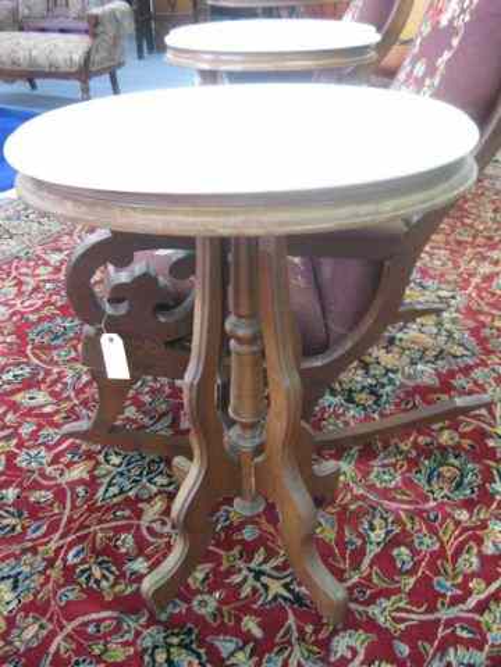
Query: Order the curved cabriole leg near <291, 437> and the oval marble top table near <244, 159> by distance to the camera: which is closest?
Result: Pretty sure it's the oval marble top table.
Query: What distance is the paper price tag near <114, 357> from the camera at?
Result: Estimated at 5.0 feet.
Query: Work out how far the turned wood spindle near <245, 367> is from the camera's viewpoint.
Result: Its depth is about 4.8 feet.
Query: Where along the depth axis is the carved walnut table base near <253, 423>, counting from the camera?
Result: I'd estimate 5.0 feet.
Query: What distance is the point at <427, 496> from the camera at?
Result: About 5.6 feet from the camera.
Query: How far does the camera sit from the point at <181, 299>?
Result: Its depth is about 5.4 feet.
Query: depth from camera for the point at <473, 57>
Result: The point at <473, 57> sits about 5.0 feet away.
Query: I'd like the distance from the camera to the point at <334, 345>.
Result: Roughly 5.4 feet from the viewpoint.
